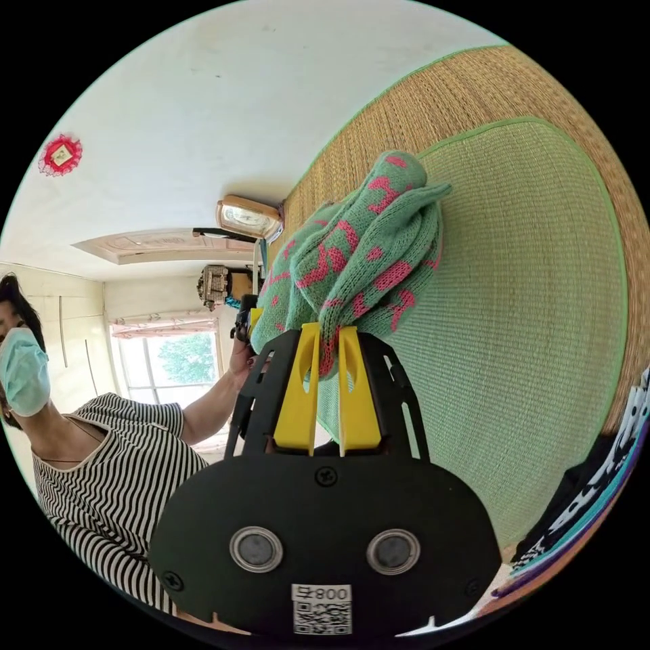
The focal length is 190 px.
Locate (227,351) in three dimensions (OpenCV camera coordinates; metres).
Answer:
(-1.607, 0.328, 2.792)

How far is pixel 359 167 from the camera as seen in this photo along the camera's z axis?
33.8 centimetres

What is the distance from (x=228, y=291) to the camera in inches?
83.44

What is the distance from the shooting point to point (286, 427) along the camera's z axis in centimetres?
6.3

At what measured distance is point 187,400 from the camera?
2.718 meters

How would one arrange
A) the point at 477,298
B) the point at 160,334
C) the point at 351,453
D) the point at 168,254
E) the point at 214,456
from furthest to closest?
the point at 214,456, the point at 160,334, the point at 168,254, the point at 477,298, the point at 351,453

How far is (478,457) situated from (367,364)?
0.259 m

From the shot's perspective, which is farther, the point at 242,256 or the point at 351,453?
the point at 242,256

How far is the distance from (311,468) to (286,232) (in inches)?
35.64

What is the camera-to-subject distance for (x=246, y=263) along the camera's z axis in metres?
2.045

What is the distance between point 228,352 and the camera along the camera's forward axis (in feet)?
9.156

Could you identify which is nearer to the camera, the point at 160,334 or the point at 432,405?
the point at 432,405

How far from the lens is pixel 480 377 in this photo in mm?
189

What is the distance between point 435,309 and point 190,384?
3693mm

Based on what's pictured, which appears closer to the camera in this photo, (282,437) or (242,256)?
(282,437)

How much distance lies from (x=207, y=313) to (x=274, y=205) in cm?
233.4

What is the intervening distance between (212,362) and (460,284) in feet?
11.159

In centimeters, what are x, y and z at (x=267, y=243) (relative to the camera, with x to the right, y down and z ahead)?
(-37.3, -53.0, 105.6)

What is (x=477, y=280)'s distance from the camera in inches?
7.37

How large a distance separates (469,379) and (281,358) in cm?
24.0

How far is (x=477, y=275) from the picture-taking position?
7.33 inches

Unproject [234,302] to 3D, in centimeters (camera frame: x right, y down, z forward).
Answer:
(-118.9, -35.8, 223.5)

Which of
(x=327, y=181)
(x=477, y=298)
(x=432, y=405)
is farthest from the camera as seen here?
(x=327, y=181)
